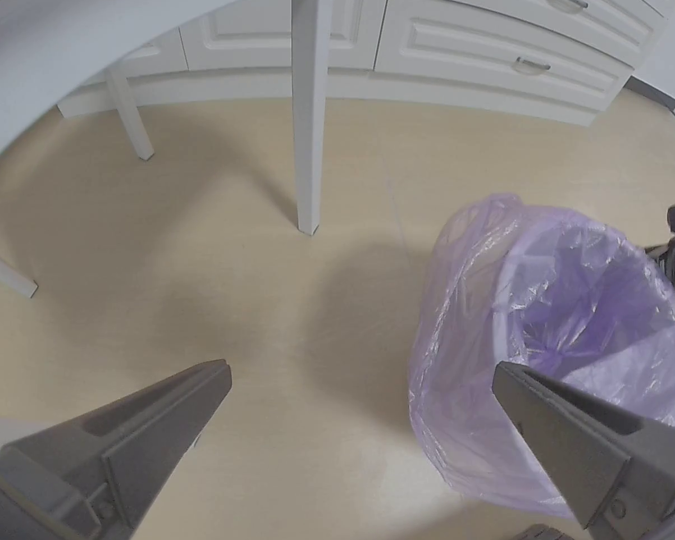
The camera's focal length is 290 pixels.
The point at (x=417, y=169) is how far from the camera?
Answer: 0.534 metres.
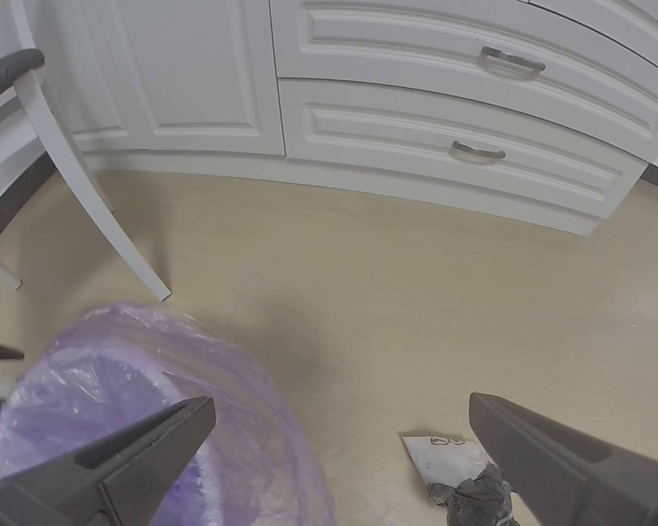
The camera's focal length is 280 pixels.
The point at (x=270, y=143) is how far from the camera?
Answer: 0.579 metres.
